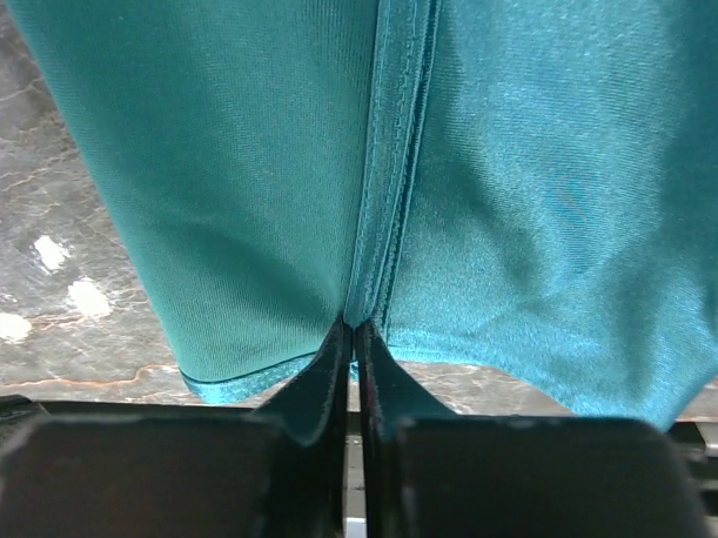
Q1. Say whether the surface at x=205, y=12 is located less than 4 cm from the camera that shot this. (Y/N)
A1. N

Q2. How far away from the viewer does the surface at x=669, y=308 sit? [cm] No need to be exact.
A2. Maybe 13 cm.

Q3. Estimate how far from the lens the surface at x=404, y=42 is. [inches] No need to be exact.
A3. About 3 in from the camera.

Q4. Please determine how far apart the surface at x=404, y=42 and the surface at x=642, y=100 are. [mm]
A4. Close to 51 mm.

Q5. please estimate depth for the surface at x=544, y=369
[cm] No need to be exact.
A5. 15 cm or so.

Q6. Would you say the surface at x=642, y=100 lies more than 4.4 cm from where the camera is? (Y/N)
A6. Y

